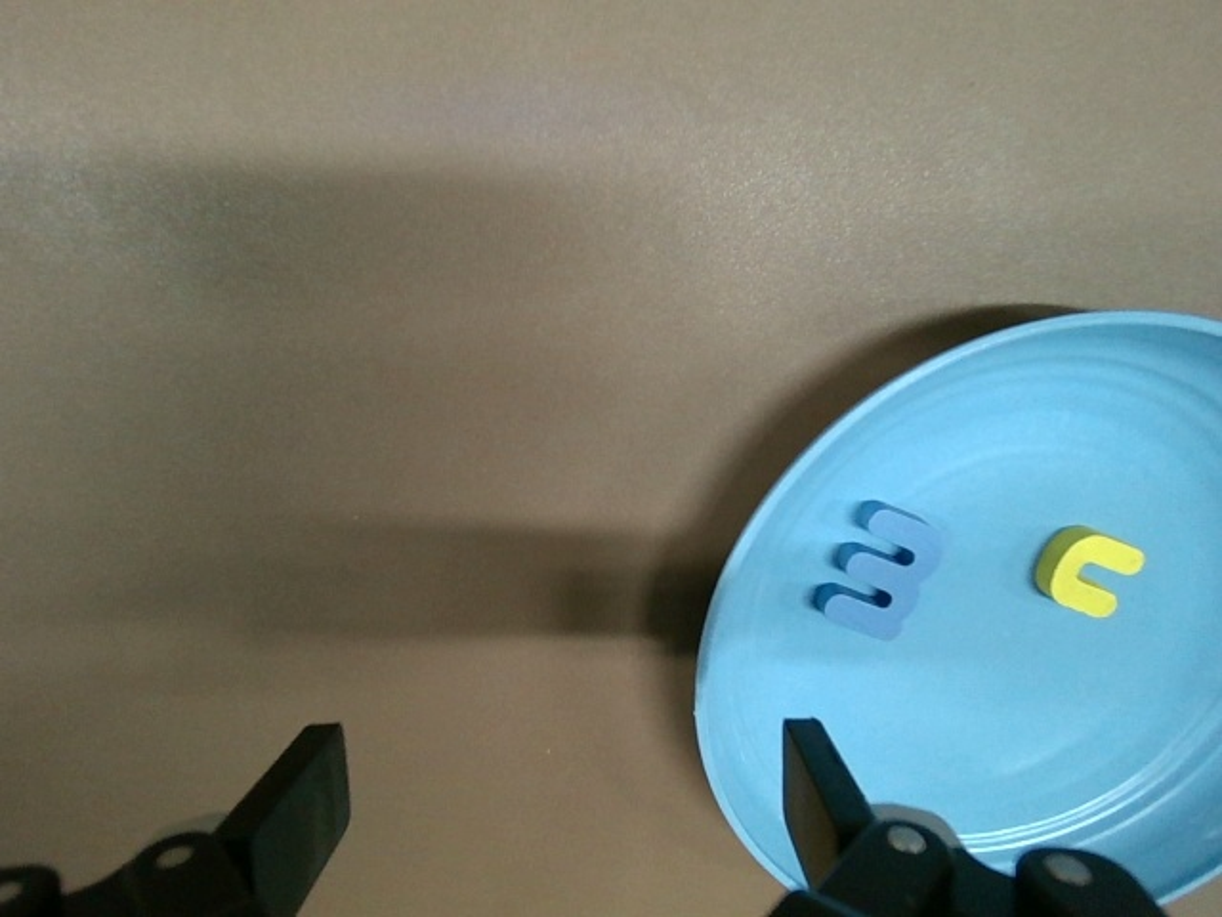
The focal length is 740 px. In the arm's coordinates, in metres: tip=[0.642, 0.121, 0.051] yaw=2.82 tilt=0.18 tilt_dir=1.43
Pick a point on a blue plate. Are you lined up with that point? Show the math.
Blue plate: at (1024, 717)
Spot straight below the gripper: (569, 613)
Offset right in the picture ≈ 0.141 m
Offset up in the picture ≈ -0.041 m
Picture right, in the arm's axes = (cos(yaw), sin(yaw)) = (cos(2.82), sin(2.82)) = (-0.949, 0.316)
Picture up, in the arm's axes = (-sin(yaw), cos(yaw)) = (-0.316, -0.949)
Move = offset right × picture right + offset up × picture up = 0.141 × (-0.949, 0.316) + (-0.041) × (-0.316, -0.949) = (-0.121, 0.083) m
Target = tip + move = (0.642, 0.121) + (-0.121, 0.083) = (0.521, 0.204) m
Length of the move = √((-0.121)² + 0.083²) = 0.147 m
Lined up (within 0.02 m)? 0.147 ≥ 0.02, so no
